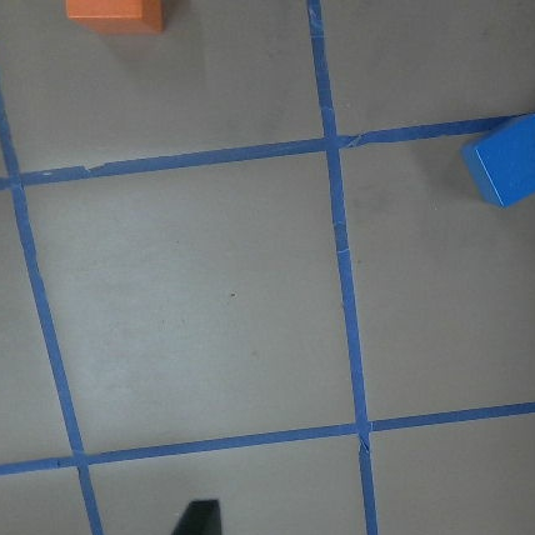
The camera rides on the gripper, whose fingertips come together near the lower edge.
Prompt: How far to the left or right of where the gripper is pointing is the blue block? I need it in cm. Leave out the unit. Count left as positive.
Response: -9.9

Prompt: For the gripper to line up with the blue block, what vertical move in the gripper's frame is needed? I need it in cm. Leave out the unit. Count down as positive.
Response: -12.9

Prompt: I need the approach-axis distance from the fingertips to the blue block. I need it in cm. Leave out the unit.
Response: 26.0

